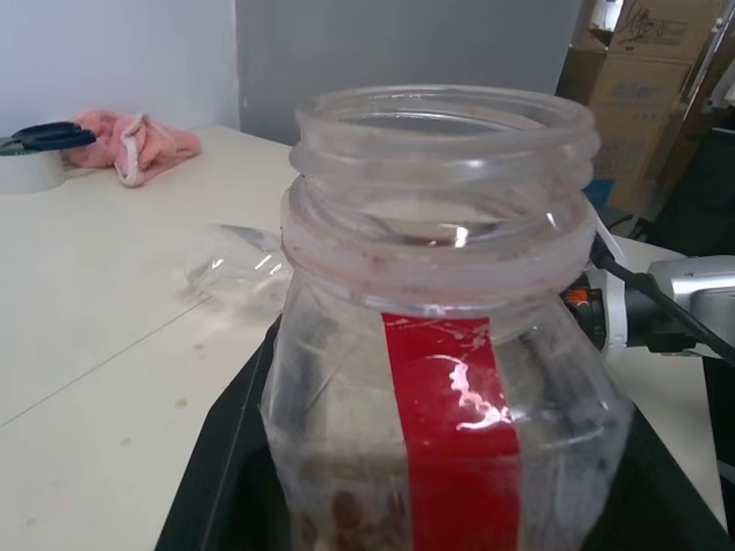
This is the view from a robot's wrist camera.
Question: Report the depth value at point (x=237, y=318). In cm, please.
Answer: 34.7

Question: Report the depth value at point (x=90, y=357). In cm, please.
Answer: 30.0

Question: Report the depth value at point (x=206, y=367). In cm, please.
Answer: 30.3

